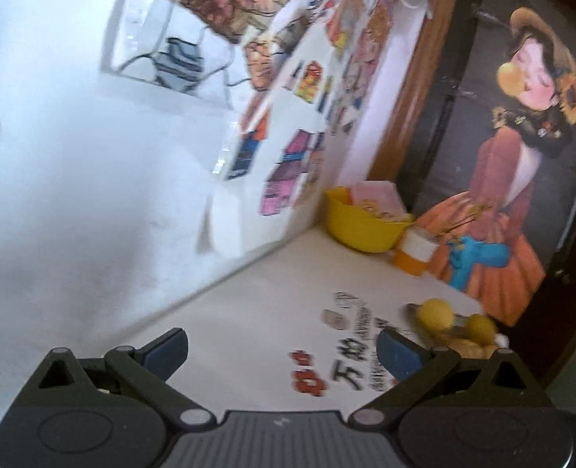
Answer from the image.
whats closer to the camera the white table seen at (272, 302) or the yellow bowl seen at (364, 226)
white table
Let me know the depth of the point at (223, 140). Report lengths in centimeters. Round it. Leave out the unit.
22
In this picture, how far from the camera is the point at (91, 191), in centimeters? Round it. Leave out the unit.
13
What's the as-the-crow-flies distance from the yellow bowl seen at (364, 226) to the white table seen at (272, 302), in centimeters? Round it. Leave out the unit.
33
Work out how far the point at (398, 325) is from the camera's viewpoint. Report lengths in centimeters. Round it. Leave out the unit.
39
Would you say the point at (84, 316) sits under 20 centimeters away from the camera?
Yes
